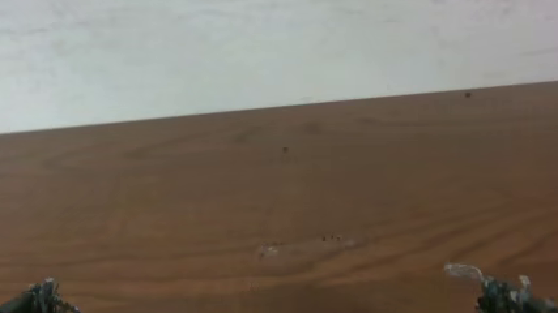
If you stretched a string from pixel 262,294 straight to pixel 191,238, how long would it be, in millimetres? A rough figure will do. Just the number.
=> 93
If you stretched a string from pixel 484,208 straight to pixel 4,33, how long would it be, in millimetres? A rough figure will do. Just the number.
=> 586
If you stretched a string from pixel 427,52 straight to pixel 39,121, how long would it be, in millimetres? A rough figure will do. Just the number.
=> 545
For this image, determine the depth of pixel 484,208. Give it in millimetres. A rough figure will do. Just the number.
=> 389
Estimate the camera's range to pixel 39,121. Give it in millimetres. A rough figure will do. Just the number.
=> 582
